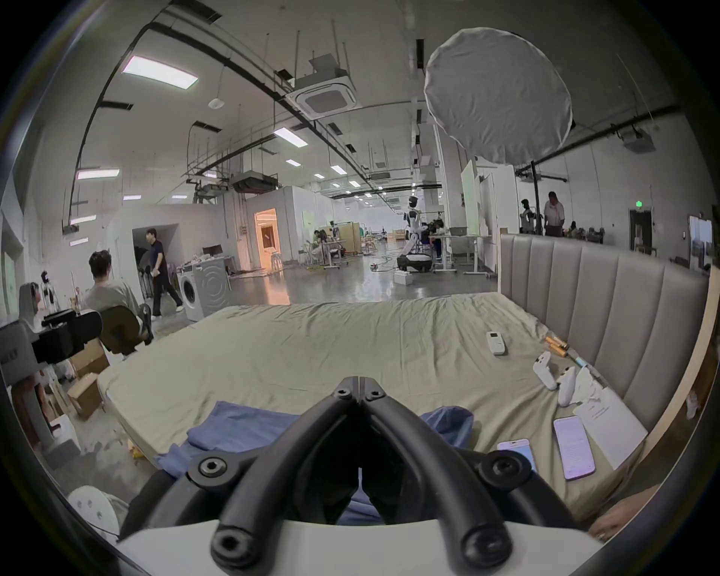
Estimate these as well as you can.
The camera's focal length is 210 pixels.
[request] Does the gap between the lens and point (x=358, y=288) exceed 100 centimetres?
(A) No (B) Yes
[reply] B
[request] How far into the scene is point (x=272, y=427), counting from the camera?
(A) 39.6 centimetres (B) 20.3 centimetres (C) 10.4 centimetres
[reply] A
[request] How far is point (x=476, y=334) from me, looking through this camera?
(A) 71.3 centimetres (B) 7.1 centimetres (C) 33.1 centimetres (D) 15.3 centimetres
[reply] A
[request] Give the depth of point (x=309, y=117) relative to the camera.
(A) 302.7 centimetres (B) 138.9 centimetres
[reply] A
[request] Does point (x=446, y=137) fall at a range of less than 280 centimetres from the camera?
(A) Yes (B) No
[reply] B
